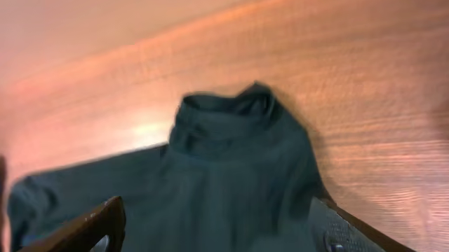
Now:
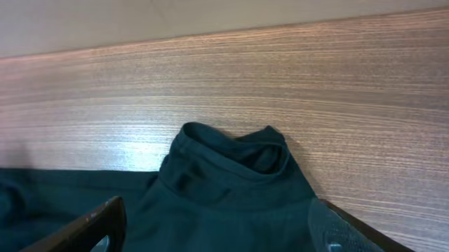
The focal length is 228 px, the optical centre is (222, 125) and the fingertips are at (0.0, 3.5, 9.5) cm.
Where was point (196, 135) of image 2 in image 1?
[196, 103]
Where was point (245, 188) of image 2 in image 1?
[243, 137]
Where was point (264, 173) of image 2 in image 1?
[257, 121]
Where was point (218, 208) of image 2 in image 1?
[223, 158]
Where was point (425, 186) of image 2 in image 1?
[397, 100]
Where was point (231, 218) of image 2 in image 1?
[236, 164]
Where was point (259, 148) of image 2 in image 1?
[249, 101]
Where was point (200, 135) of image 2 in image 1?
[198, 103]
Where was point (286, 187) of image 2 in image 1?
[277, 128]
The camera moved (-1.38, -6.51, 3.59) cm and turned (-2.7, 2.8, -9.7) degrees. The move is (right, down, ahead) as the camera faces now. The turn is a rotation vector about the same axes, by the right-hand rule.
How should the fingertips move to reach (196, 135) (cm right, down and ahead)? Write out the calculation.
In image 1: (196, 103)
Lens distortion: small
Without the rotation = (196, 103) rotated by (2.7, -2.8, 9.7) degrees = (190, 87)
Disparity in y = 87 − 135 = -48 px
Pixels from centre = 87 − 125 = -38 px
Depth = (focal length × move down − pixels from centre × move ahead) ÷ disparity = (228 × (-6.51) − (-38) × 3.59) ÷ (-48) = (-1484.28 − (-136.42)) ÷ (-48) = -1347.86 ÷ (-48) = 28.1 cm
Right of the camera = (x − centre x) × depth ÷ focal length = (196 − 222) × 28.1 ÷ 228 = -3.2 cm
Down from the camera = (y − centre y) × depth ÷ focal length = (135 − 125) × 28.1 ÷ 228 = 1.2 cm
From the fingertips = (right, down, depth) − fingertips = (-3.2, 1.2, 28.1) − (0.0, 3.5, 9.5) = (-3.2, -2.3, 18.6) cm
Would the fingertips close on that exact spot? no
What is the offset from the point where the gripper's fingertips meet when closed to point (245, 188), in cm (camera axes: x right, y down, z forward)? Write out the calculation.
In image 1: (243, 137)
Lens distortion: small
Without the rotation = (243, 137) rotated by (2.7, -2.8, 9.7) degrees = (230, 129)
Disparity in y = 129 − 188 = -59 px
Pixels from centre = 129 − 125 = 4 px
Depth = (focal length × move down − pixels from centre × move ahead) ÷ disparity = (228 × (-6.51) − 4 × 3.59) ÷ (-59) = (-1484.28 − 14.36) ÷ (-59) = -1498.64 ÷ (-59) = 25.4 cm
Right of the camera = (x − centre x) × depth ÷ focal length = (245 − 222) × 25.4 ÷ 228 = 2.6 cm
Down from the camera = (y − centre y) × depth ÷ focal length = (188 − 125) × 25.4 ÷ 228 = 7.0 cm
From the fingertips = (right, down, depth) − fingertips = (2.6, 7.0, 25.4) − (0.0, 3.5, 9.5) = (2.6, 3.5, 15.9) cm
Would the fingertips close on that exact spot? no
